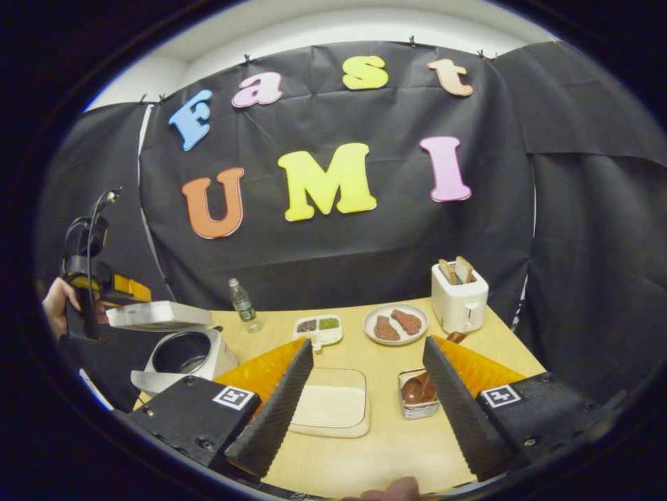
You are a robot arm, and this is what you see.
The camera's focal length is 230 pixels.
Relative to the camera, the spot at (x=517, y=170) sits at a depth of 68.5 centimeters.
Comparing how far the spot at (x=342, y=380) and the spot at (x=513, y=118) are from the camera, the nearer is the spot at (x=342, y=380).
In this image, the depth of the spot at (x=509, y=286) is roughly 82.9 centimeters.
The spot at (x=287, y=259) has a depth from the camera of 89.4 centimeters.
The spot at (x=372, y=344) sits 58.7 centimeters from the camera.
